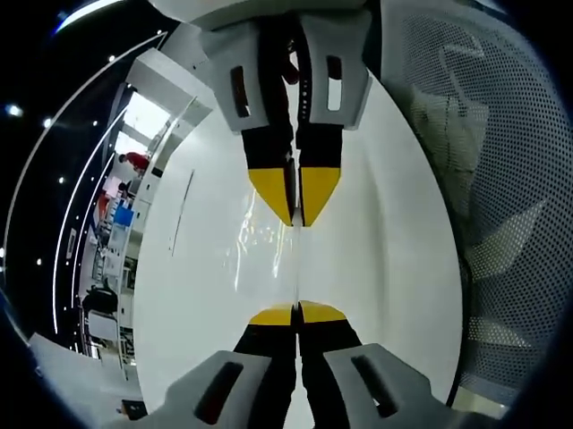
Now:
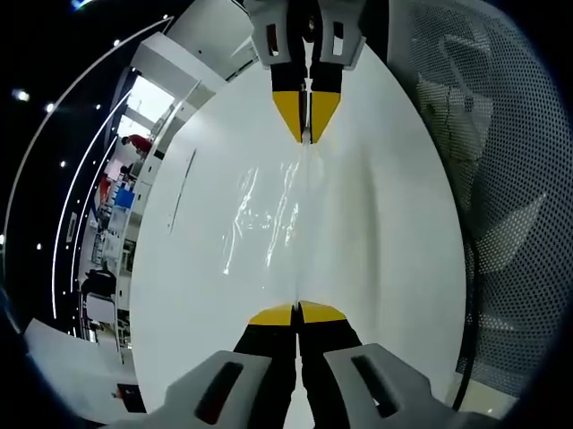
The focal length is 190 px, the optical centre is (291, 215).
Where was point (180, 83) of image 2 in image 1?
[175, 100]
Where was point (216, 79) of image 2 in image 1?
[211, 96]
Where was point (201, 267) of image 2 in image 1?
[206, 284]
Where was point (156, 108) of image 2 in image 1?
[152, 125]
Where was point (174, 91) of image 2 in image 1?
[169, 108]
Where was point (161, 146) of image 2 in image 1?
[159, 163]
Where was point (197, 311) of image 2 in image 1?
[203, 327]
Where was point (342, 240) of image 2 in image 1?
[344, 253]
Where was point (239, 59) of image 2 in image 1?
hidden
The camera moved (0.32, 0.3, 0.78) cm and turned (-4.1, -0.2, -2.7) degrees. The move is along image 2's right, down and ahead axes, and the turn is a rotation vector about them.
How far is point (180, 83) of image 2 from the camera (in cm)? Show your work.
Same point in image 1: (175, 100)
Lens distortion: too large to triangulate
Estimated depth: about 315.1 cm
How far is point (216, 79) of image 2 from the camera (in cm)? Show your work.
Same point in image 1: (211, 96)
Lens distortion: too large to triangulate
Estimated depth: about 330.5 cm
